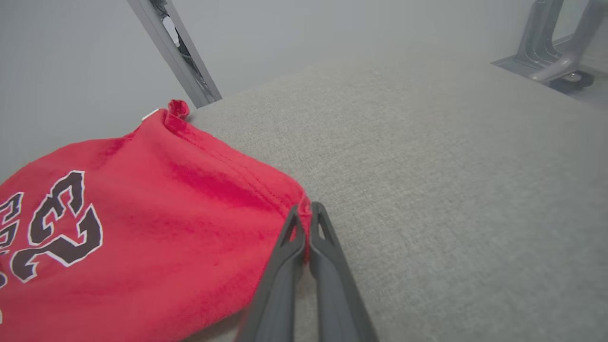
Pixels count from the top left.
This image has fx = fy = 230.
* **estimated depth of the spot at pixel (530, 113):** 5.6 inches
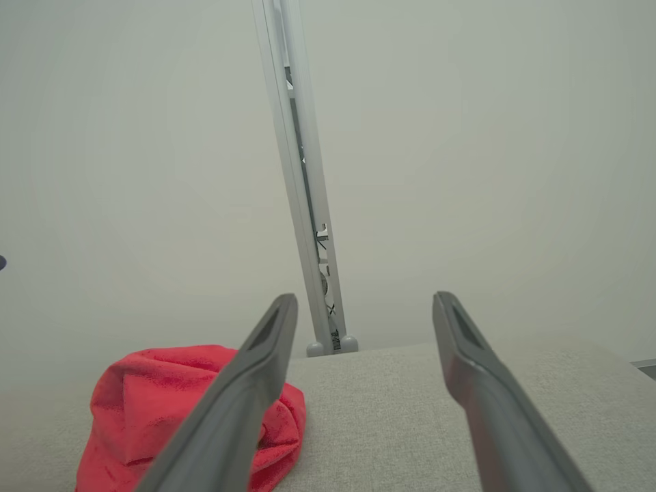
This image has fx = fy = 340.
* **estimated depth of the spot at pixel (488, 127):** 24.6 inches
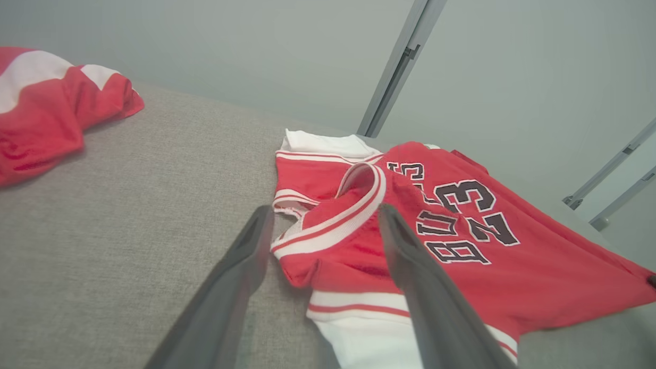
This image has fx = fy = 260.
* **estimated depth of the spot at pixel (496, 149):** 33.7 inches
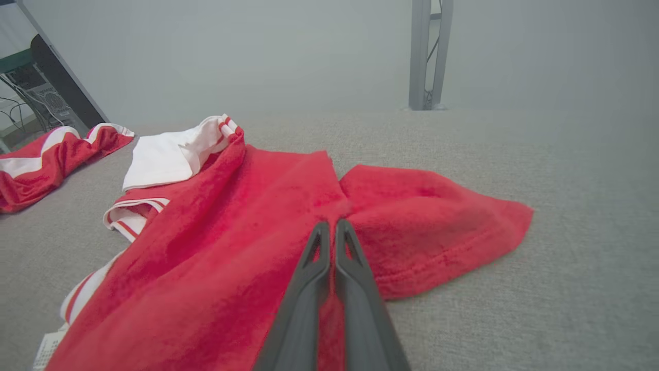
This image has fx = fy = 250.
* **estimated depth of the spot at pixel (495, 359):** 4.3 inches
